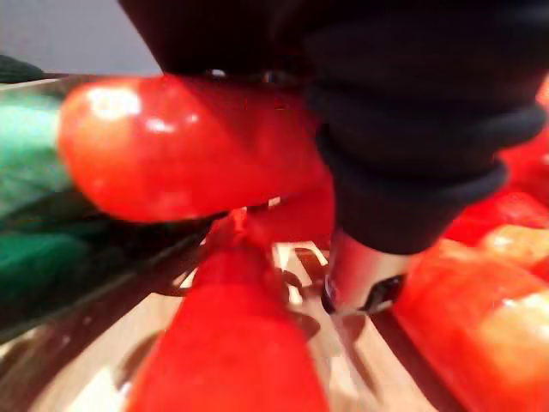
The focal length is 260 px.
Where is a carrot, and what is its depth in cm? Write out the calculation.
Location: (189, 145)
Edge pixels: (188, 78), (196, 217)
Span in the image = sqrt((196 - 188)**2 + (217 - 78)**2) = 139 px
Real span ~ 4.2 cm
Depth = focal length * real span / span in the image = 260 * 4.2 / 139 = 7.9 cm
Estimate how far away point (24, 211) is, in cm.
7.9
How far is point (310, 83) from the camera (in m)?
0.069
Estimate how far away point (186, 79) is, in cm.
7.9
